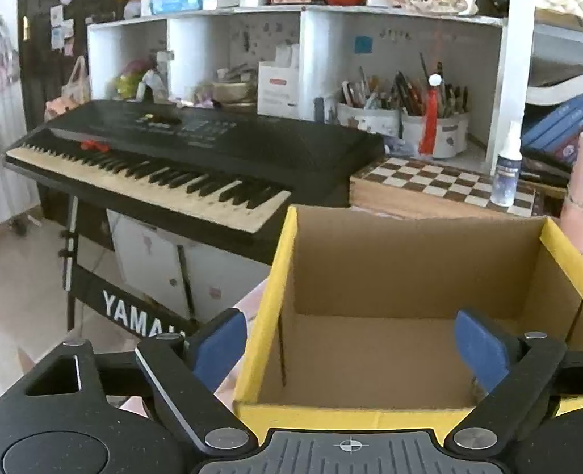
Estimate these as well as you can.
> Quick check: how far is the spot at (165, 242) from the cardboard box near (410, 248) in inches? Tell me briefly.
Close to 39.6 in.
> the spot at (165, 242) or the cardboard box near (410, 248) nearer to camera
Answer in a sentence.
It's the cardboard box near (410, 248).
> Would you say the spot at (403, 42) sits under 90 in away from the camera? True or false?
true
> The spot at (567, 97) is how far from the spot at (514, 224) in inches? Tell me briefly.
~15.4 in
> Is the spot at (567, 97) farther from the camera than the spot at (414, 222), or is it the other way around? Answer in a sentence.
The spot at (567, 97) is further.
> Give me the depth of the spot at (405, 175). Answer in inches. Answer in a sentence.
It's roughly 24.7 in from the lens.
> Which of the two, the spot at (514, 224) or the spot at (188, 296), is further from the camera? Answer in a sentence.
The farther one is the spot at (188, 296).
